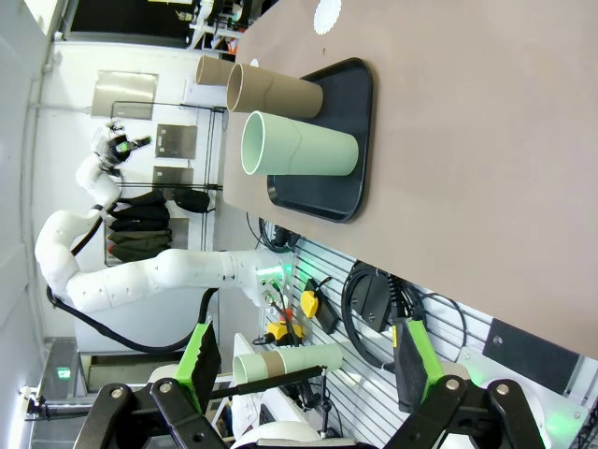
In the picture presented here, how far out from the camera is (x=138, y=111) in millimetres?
3586

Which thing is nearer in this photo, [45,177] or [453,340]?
[453,340]

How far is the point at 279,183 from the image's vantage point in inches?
28.95

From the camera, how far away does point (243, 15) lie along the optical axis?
2.60 m

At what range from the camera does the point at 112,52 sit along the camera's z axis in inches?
128.80

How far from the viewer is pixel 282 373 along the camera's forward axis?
0.68 m

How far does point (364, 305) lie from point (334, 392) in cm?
28.5

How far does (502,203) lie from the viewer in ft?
0.97

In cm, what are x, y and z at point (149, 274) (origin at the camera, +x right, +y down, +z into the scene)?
(-40.9, 11.0, 85.1)

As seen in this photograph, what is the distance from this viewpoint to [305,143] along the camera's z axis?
444 millimetres

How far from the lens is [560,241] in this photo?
23.9 cm

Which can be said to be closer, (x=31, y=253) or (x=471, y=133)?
(x=471, y=133)

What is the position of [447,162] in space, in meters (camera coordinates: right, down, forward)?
(0.167, -0.082, 0.354)

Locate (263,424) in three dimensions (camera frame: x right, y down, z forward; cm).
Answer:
(-12.8, 65.1, 102.6)

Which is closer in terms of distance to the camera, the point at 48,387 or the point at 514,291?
the point at 514,291

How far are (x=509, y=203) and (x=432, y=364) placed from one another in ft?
0.84

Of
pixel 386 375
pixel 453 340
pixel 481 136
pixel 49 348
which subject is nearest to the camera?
pixel 481 136

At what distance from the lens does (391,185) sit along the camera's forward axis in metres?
0.44

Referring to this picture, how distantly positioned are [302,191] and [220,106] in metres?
3.69

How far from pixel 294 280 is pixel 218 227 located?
3.48m

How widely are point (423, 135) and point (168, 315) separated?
4.37 metres

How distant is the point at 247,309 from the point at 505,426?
3.56m

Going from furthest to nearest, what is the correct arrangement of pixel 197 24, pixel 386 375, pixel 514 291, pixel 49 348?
pixel 49 348
pixel 197 24
pixel 386 375
pixel 514 291
